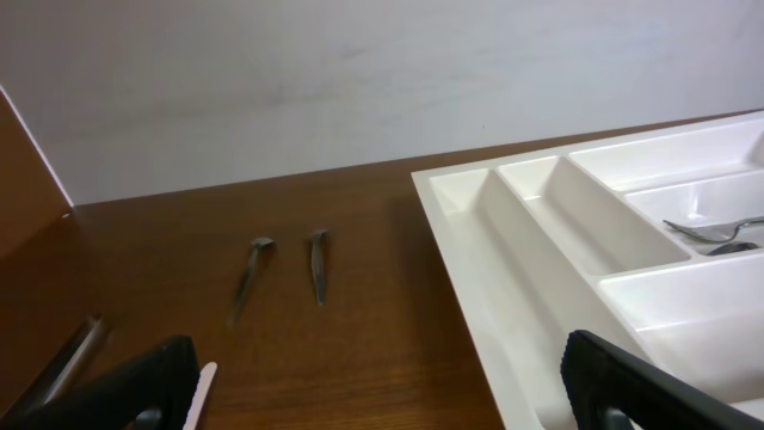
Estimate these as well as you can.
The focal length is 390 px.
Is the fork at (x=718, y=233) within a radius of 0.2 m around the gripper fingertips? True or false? false
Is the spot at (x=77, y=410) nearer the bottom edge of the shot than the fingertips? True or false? true
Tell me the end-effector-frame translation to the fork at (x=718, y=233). right: 0.312 m, down: 0.100 m, forward: 0.244 m
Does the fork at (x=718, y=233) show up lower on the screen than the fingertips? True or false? false
